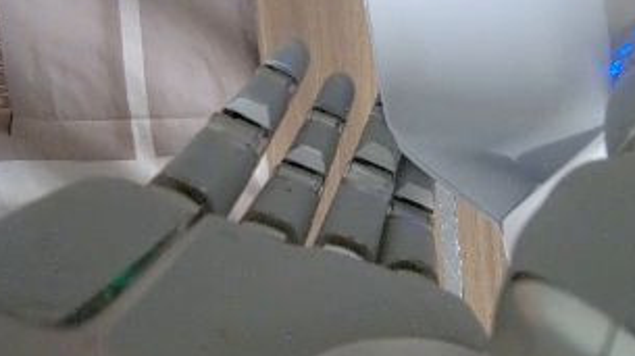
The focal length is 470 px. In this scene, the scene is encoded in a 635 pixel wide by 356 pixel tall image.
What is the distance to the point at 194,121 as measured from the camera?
512 mm

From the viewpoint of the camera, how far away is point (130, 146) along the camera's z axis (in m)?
0.48

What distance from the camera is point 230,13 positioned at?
0.53 m

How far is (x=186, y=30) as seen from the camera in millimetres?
502

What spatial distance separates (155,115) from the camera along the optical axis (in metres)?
0.49

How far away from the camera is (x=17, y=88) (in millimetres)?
432

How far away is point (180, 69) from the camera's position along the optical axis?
0.50 meters

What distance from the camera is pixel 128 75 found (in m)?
0.48
